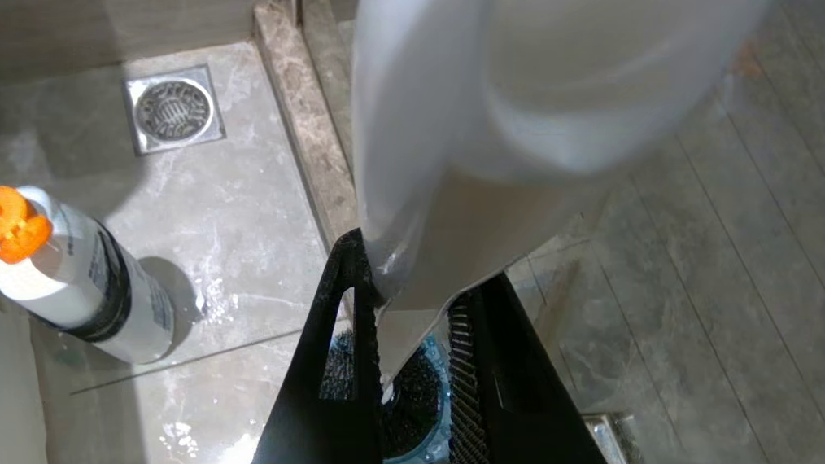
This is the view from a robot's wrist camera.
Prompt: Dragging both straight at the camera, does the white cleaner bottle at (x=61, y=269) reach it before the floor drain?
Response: yes

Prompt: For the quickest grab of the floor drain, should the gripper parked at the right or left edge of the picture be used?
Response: left

